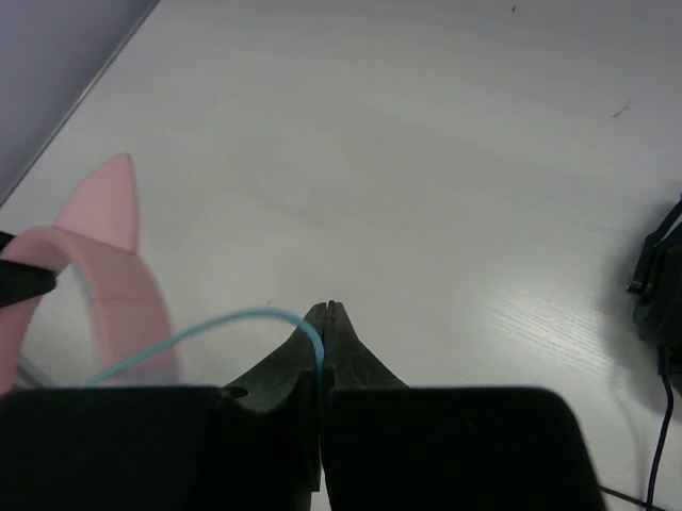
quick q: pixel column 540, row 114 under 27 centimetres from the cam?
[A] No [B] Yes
A
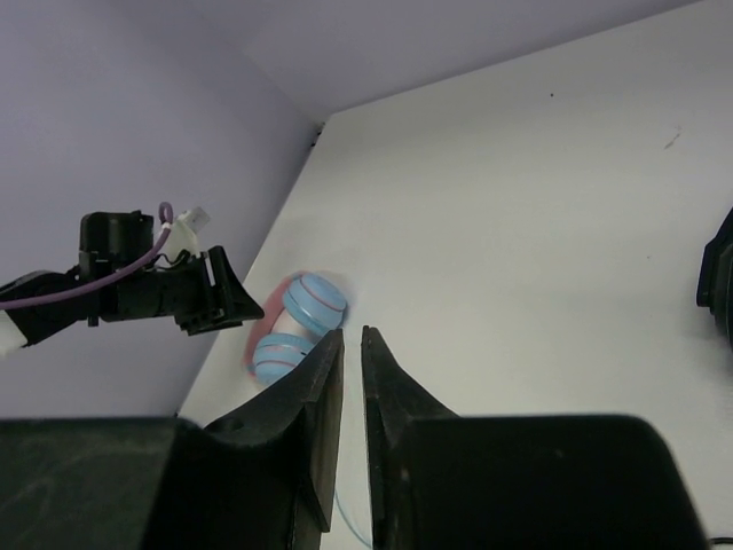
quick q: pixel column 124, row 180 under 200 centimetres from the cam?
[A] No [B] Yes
B
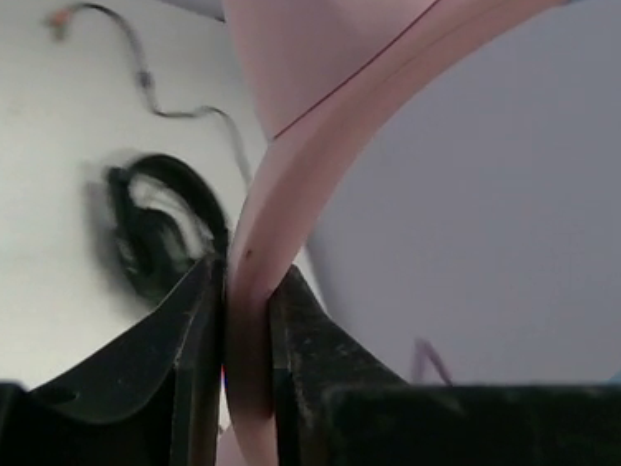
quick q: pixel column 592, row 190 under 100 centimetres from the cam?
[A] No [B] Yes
B
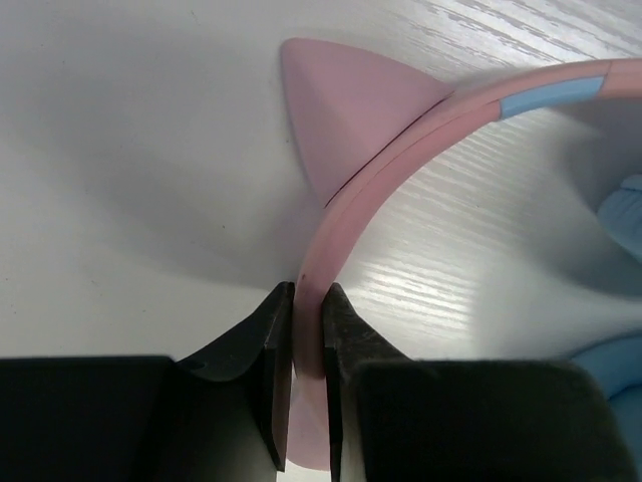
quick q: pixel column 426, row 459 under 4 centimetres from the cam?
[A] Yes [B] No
A
